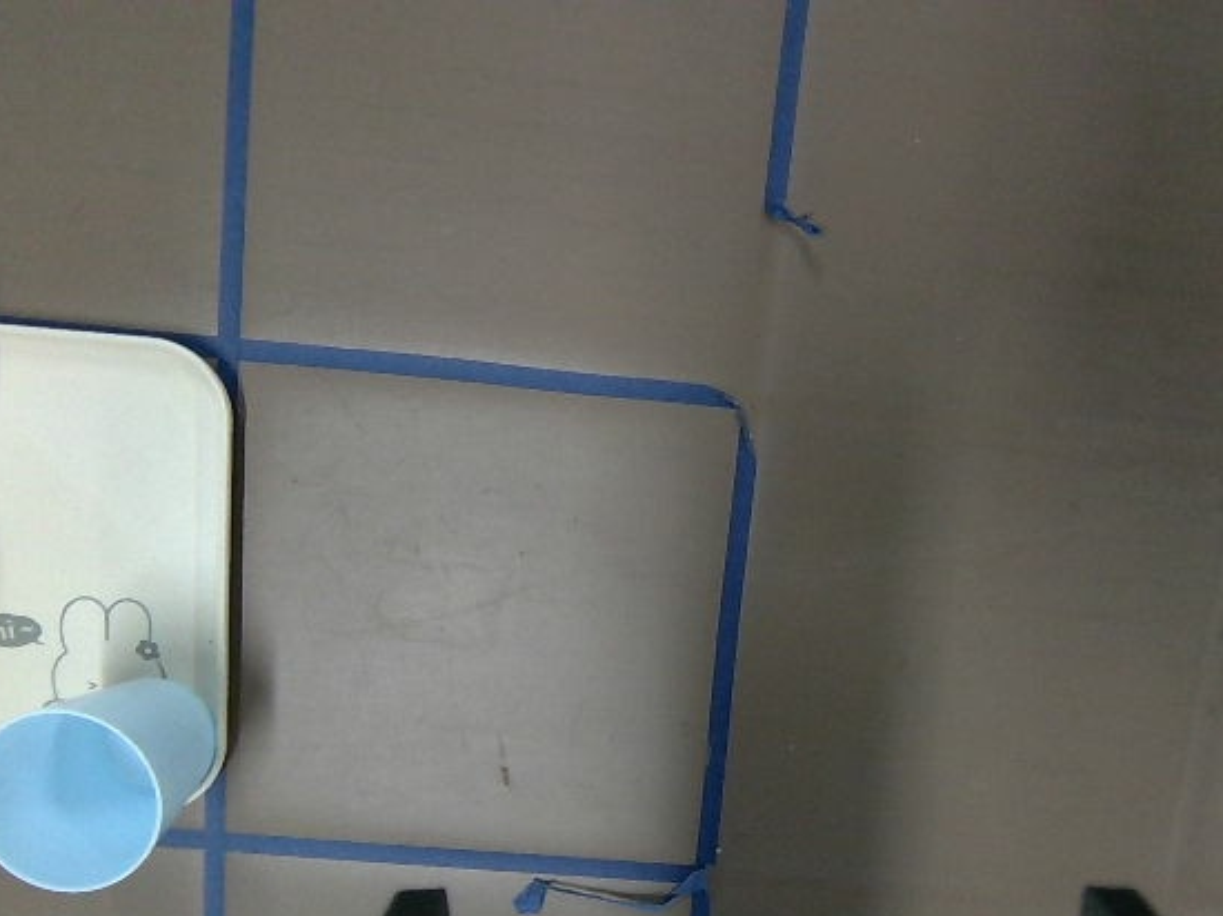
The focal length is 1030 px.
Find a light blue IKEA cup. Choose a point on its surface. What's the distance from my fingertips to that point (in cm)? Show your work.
Where the fingertips would meet: at (774, 906), depth ≈ 16.0 cm
Light blue IKEA cup: at (90, 777), depth ≈ 44.5 cm
Forward = object depth - fingertip depth = 44.5 - 16.0 = 28.5 cm
Right of the fingertips ≈ -27.6 cm
Down from the fingertips ≈ 4.8 cm
Straight-line distance = √(forward² + right² + down²) = √(28.5² + (-27.6)² + 4.8²) = 40.0 cm
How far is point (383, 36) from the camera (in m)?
0.452
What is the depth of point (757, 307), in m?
0.474
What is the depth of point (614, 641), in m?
0.503
